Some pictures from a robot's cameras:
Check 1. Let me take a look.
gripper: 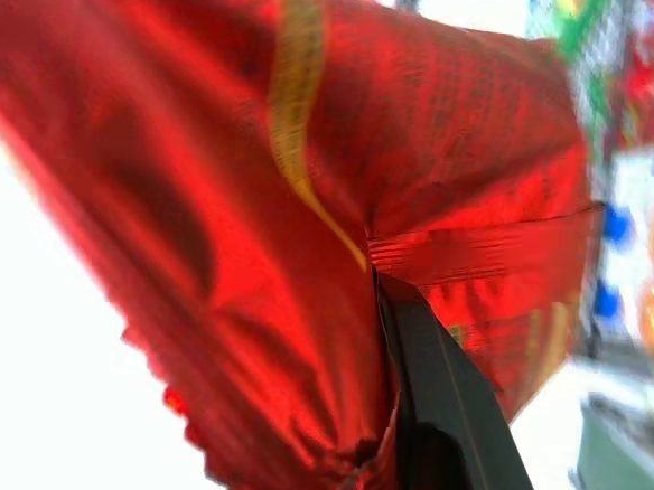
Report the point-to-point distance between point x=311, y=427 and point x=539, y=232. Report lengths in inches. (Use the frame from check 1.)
Just about 3.3 inches.
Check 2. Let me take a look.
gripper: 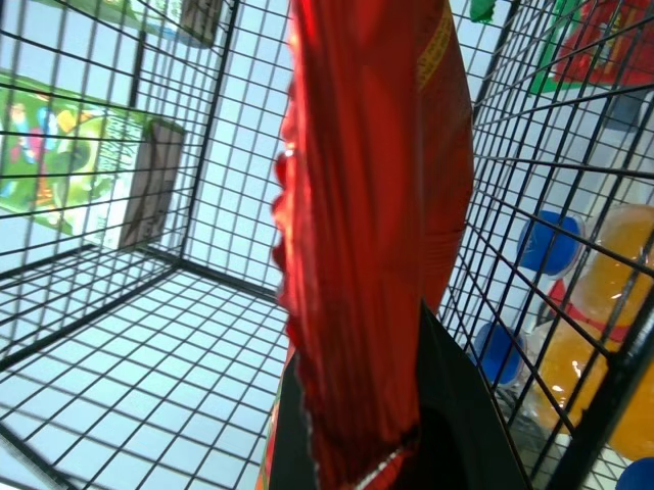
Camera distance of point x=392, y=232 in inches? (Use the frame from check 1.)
The depth is 4.1 inches.
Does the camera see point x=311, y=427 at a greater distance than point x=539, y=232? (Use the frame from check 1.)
no
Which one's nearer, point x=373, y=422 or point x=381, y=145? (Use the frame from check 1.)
It looks like point x=373, y=422 is nearer.
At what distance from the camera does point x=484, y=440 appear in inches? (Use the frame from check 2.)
2.5 inches or so.
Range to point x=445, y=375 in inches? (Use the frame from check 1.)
2.7 inches from the camera.
